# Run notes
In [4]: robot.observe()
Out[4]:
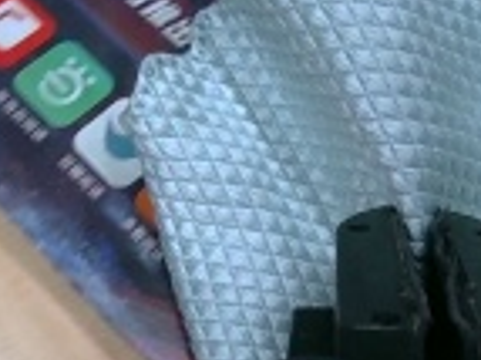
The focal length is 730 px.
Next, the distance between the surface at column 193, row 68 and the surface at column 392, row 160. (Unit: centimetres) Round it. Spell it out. four centimetres
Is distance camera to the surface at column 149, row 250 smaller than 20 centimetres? yes
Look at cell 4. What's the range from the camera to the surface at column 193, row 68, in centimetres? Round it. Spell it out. eleven centimetres
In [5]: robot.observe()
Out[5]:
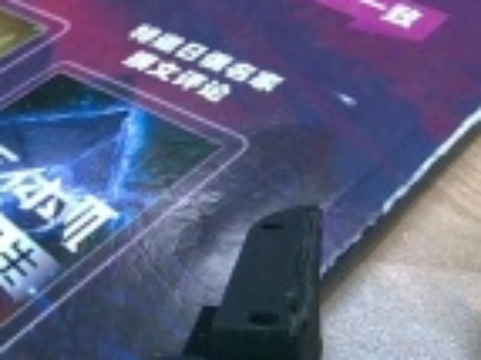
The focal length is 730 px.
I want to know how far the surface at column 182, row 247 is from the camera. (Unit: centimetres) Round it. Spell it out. eleven centimetres
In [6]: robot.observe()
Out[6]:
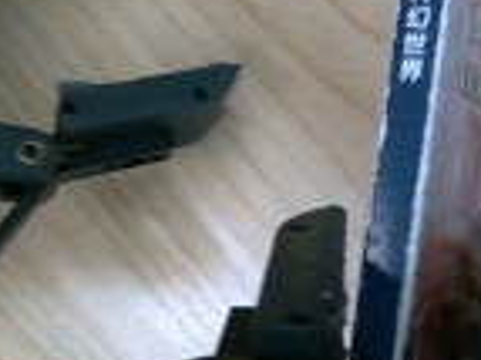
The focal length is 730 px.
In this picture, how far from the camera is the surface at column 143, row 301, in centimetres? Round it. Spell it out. nineteen centimetres
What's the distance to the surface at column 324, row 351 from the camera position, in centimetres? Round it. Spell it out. seven centimetres
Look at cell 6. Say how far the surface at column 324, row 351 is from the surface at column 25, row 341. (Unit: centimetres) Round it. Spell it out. fourteen centimetres
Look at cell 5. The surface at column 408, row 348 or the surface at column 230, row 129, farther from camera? the surface at column 230, row 129
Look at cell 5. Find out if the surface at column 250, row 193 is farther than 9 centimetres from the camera yes
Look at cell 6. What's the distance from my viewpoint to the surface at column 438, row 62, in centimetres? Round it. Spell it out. eight centimetres
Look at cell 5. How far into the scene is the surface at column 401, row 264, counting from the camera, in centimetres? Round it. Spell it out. eleven centimetres
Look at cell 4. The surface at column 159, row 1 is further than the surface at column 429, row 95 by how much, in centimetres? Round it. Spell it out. three centimetres
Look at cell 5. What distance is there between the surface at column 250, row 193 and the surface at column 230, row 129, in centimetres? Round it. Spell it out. two centimetres
